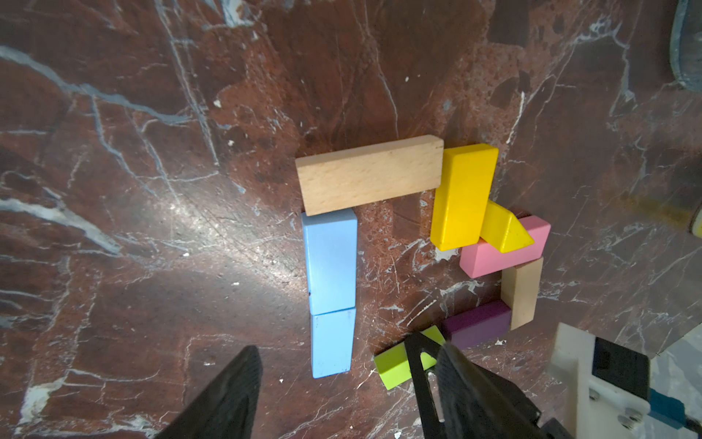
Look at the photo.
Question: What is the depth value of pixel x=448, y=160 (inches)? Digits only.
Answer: 5.3

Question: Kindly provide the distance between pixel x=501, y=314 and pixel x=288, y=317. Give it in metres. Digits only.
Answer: 0.181

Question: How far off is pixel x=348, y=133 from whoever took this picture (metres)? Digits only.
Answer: 0.126

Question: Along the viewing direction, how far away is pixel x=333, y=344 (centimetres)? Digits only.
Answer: 17.1

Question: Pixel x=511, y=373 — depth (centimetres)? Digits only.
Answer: 30.5

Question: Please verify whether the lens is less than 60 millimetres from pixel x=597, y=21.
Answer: no

